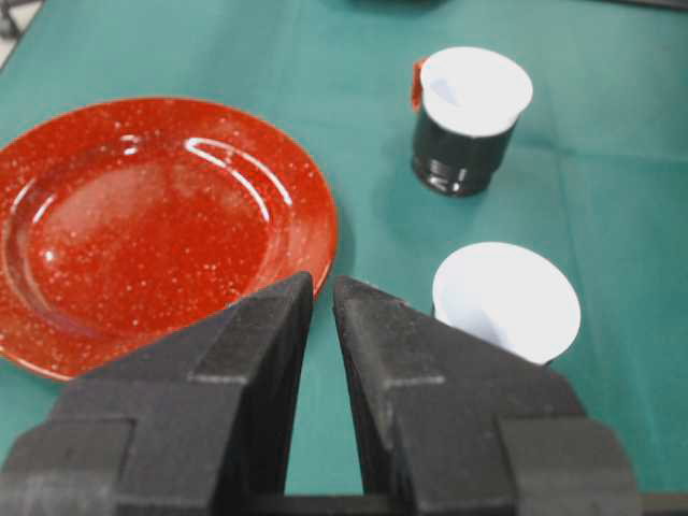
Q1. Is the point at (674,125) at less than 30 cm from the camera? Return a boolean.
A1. false

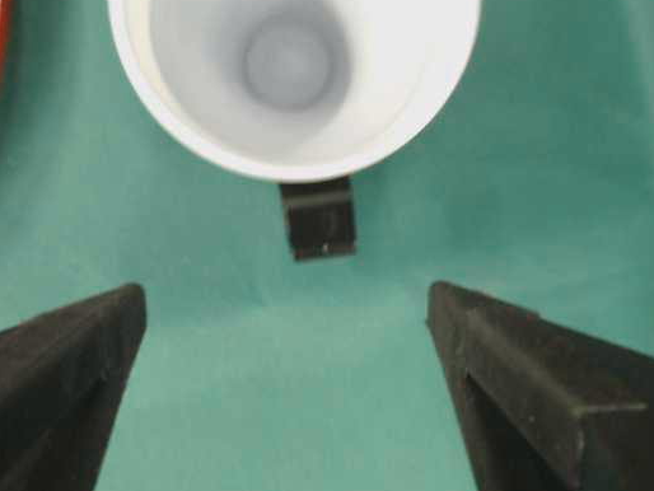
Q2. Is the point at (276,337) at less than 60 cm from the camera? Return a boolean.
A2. true

